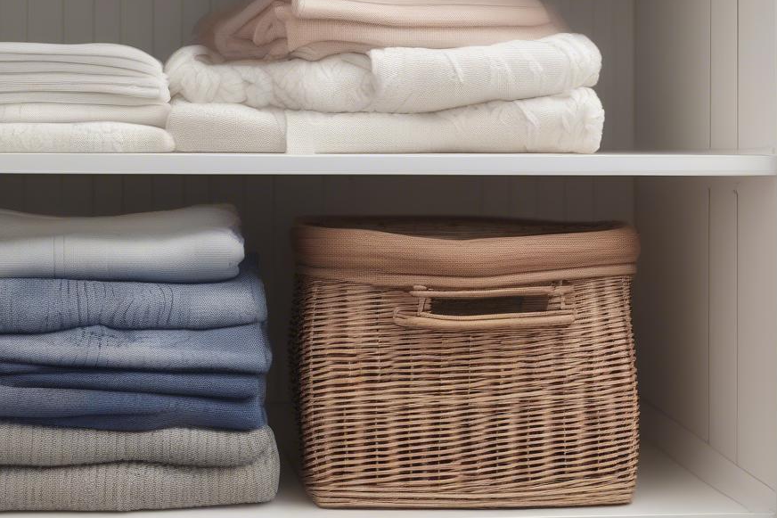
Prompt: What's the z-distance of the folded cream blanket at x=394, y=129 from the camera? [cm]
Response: 146.4 cm.

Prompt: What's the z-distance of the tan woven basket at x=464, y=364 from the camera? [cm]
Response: 146.5 cm.

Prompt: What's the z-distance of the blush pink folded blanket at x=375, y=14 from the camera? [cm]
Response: 145.9 cm.

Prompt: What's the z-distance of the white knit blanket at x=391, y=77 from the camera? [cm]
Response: 143.8 cm.

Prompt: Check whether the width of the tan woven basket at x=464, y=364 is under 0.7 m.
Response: Yes.

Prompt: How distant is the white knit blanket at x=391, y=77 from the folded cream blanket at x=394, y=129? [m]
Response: 0.052 m.

